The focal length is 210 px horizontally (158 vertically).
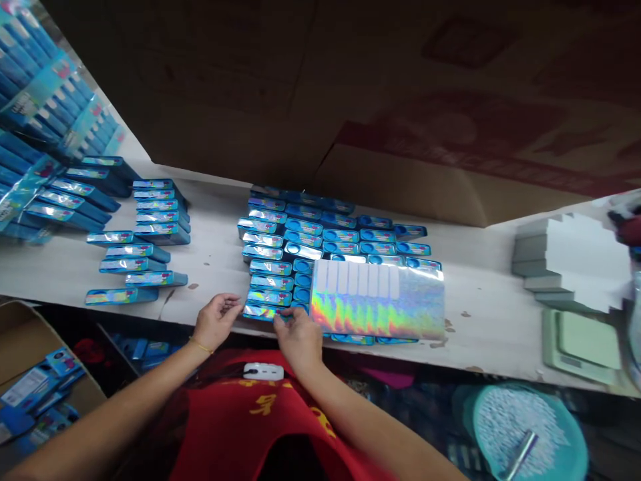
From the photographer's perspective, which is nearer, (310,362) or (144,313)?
(310,362)

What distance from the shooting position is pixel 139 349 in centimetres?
59.9

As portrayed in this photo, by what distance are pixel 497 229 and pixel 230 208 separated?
79.0cm

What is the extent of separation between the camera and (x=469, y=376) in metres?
0.901

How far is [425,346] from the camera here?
0.553 metres

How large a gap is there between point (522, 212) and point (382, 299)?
586mm

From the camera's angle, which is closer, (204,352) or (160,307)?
(204,352)

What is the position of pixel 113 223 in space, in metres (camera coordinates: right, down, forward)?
(-0.490, -0.054, 0.393)

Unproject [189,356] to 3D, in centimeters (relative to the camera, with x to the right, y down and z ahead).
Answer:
(-18.3, 21.7, 25.7)

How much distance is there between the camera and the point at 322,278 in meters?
0.405

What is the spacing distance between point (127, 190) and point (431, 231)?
82.6cm

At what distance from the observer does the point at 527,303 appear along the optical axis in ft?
2.309

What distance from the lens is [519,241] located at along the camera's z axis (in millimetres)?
788

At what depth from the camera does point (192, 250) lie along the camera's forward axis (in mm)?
445

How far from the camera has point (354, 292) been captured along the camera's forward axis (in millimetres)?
418

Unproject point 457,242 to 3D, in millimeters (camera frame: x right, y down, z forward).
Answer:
(371, 6, 708)

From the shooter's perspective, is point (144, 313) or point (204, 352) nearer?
point (204, 352)

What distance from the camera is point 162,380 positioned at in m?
0.221

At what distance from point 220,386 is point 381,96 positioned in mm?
563

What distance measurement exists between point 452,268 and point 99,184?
3.034 feet

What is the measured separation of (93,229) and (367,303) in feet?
2.028
